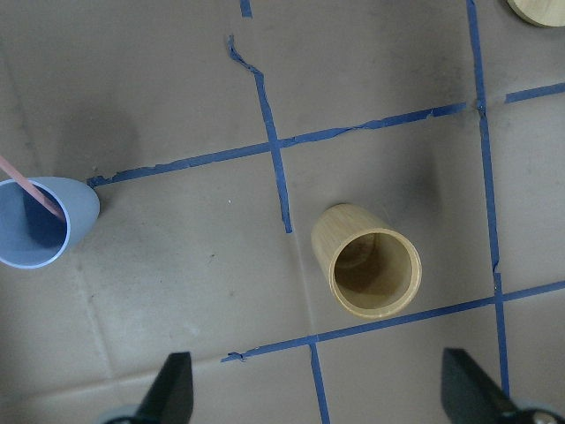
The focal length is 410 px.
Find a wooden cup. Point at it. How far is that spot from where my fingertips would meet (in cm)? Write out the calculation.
Where the fingertips would meet: pixel (315, 362), depth ≈ 16.0 cm
Wooden cup: pixel (369, 264), depth ≈ 45.2 cm
Forward = object depth − fingertip depth = 45.2 − 16.0 = 29.2 cm
Right of the fingertips ≈ 8.0 cm
Down from the fingertips ≈ 0.1 cm
Distance = √(forward² + right² + down²) = √(29.2² + 8.0² + 0.1²) = 30.3 cm
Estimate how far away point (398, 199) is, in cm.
47.1
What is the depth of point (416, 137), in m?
0.458
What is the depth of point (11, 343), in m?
0.476
